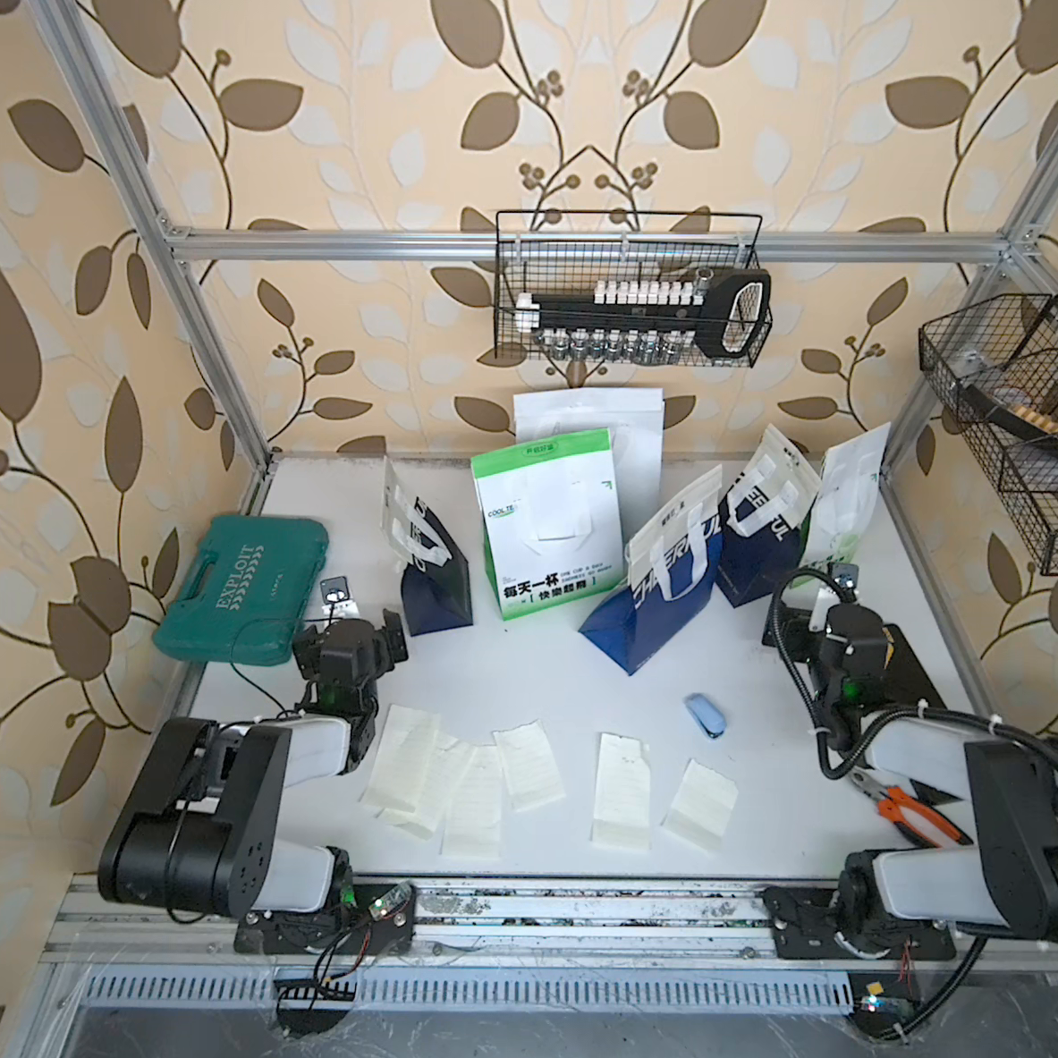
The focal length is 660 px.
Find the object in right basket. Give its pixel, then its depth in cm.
(1016, 411), 76.0 cm
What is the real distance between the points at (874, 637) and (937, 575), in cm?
53.6
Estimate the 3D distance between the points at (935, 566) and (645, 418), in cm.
58.2
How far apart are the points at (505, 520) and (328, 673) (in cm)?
31.4
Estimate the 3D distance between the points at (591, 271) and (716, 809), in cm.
75.1
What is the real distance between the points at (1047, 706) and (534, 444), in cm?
76.8
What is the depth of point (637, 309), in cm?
85.4
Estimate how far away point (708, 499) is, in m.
0.88
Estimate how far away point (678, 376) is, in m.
1.13
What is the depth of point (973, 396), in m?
0.77
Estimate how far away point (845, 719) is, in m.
0.69
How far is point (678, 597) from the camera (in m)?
0.91
